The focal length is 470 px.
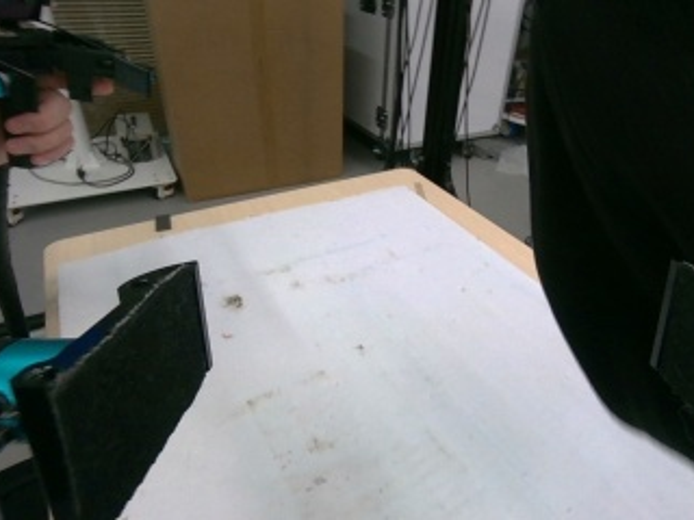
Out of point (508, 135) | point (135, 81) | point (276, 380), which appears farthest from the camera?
point (508, 135)

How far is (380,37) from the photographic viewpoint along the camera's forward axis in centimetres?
222.0

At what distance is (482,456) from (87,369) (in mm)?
368

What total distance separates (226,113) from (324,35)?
52.2 centimetres

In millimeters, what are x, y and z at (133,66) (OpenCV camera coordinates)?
(-171, -157, 390)

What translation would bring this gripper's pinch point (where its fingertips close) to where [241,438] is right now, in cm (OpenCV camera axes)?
(-10.1, 13.9, 27.7)

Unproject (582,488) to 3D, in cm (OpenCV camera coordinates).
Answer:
(17.9, 17.4, 34.5)

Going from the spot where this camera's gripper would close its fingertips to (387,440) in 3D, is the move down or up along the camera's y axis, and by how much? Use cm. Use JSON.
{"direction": "down", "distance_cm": 14.2}

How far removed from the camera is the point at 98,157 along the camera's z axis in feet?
7.266

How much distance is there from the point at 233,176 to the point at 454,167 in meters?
1.155

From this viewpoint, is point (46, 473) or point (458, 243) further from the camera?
point (458, 243)

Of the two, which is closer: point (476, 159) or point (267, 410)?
point (267, 410)

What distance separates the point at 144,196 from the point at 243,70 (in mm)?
699

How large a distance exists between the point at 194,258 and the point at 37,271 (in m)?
1.345

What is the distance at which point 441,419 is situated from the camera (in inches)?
15.77

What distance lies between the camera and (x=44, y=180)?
79.31 inches

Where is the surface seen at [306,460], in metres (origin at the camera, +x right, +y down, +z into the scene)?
(-0.031, 0.157, 0.371)

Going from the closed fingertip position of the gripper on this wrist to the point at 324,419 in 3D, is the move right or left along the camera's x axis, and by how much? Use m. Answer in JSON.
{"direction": "left", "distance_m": 0.035}

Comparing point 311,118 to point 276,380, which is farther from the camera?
point 311,118

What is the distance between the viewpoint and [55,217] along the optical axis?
194.5 centimetres

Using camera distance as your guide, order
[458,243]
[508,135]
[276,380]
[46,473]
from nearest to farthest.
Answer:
[46,473] < [276,380] < [458,243] < [508,135]

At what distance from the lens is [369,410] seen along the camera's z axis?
41.0cm

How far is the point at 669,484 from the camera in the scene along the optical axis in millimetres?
347

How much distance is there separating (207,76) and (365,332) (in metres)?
1.686

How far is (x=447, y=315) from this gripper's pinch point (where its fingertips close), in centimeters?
41.9

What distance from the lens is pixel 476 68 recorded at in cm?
244.9

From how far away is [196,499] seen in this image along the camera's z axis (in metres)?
0.348
